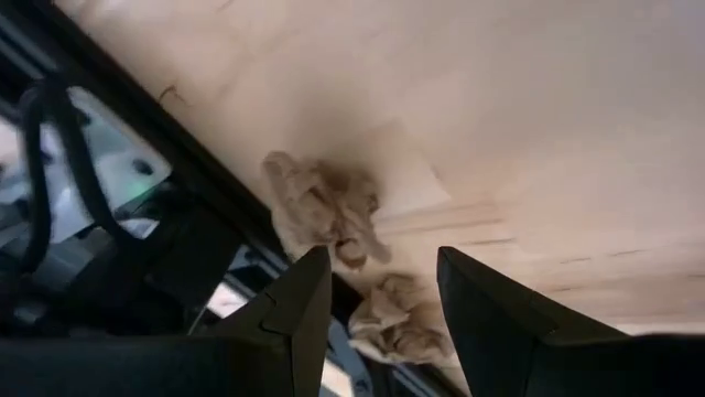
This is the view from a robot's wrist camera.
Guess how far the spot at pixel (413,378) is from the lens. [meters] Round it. 0.29 meters.
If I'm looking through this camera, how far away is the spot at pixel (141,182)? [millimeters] 168 millimeters.
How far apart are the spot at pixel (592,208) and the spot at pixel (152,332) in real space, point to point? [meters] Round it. 0.18 meters.
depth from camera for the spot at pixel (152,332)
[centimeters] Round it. 14 centimeters.
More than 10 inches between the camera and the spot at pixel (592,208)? No.
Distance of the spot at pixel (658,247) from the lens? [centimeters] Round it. 14 centimeters.
